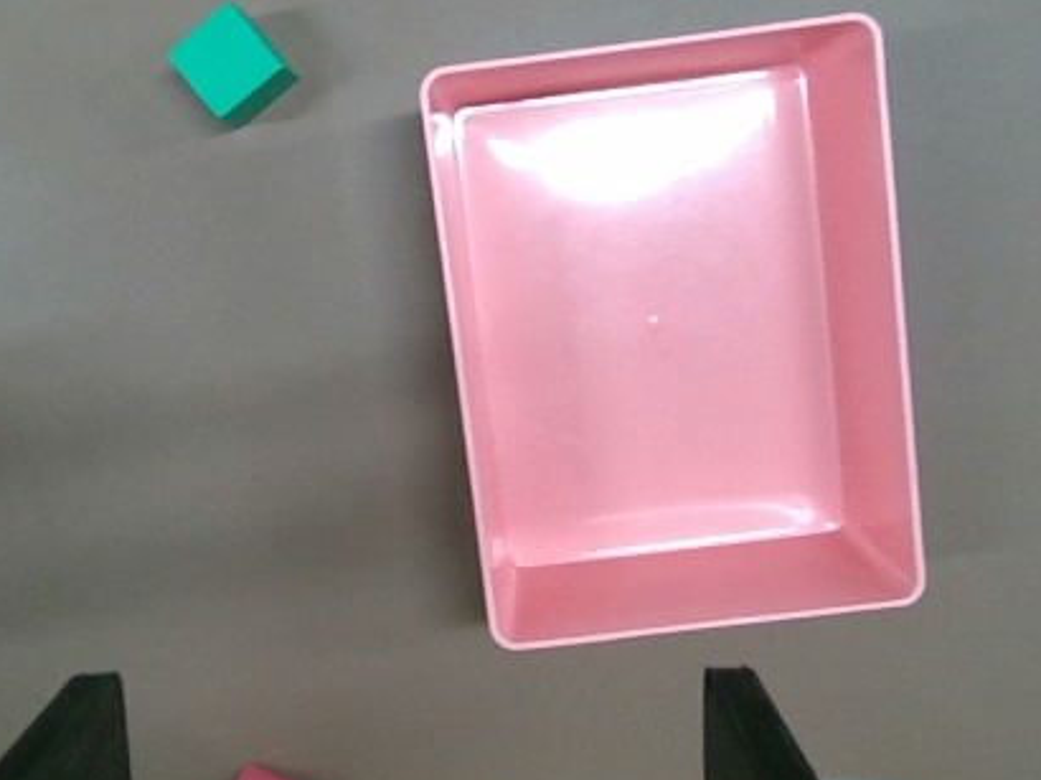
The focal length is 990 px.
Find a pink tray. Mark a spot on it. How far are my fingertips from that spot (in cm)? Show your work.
Where the fingertips would meet: at (416, 684), depth ≈ 16.4 cm
Pink tray: at (663, 214), depth ≈ 61.5 cm
Forward = object depth − fingertip depth = 61.5 − 16.4 = 45.1 cm
Right of the fingertips ≈ 12.5 cm
Down from the fingertips ≈ -13.0 cm
Distance = √(forward² + right² + down²) = √(45.1² + 12.5² + (-13.0)²) = 48.6 cm
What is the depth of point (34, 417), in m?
0.65
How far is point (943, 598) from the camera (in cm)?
64.1
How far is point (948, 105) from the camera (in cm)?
60.3
